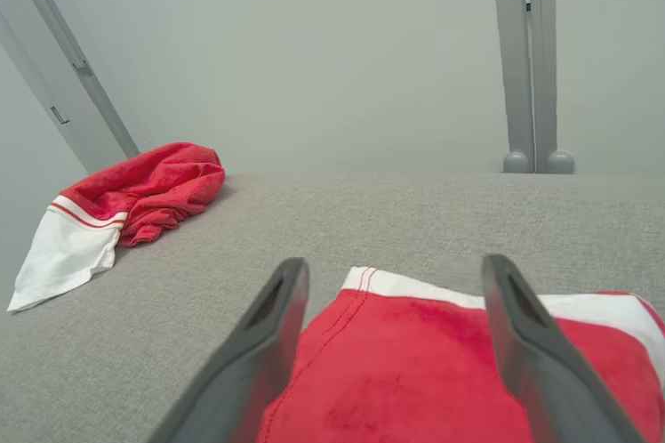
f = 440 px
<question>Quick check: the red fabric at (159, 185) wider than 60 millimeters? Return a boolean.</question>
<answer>true</answer>
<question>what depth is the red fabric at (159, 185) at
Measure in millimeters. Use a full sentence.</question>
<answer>From where the picture was taken, the red fabric at (159, 185) is about 491 millimeters away.</answer>
